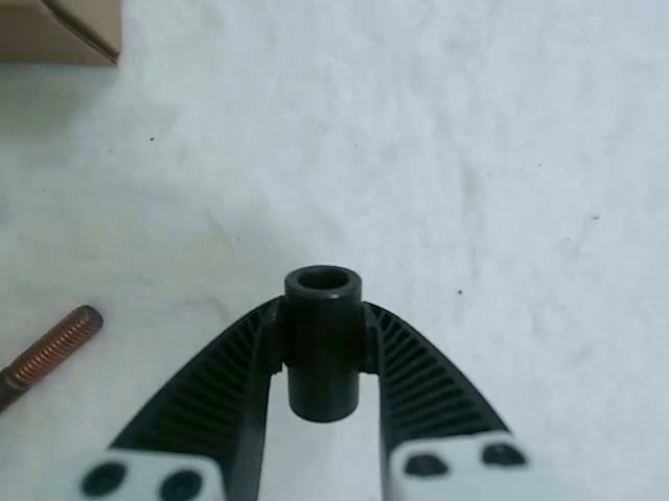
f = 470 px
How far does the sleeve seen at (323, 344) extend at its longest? 4.1cm.
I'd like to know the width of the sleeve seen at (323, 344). 2.1cm.
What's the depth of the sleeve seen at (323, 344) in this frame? 11.6cm.
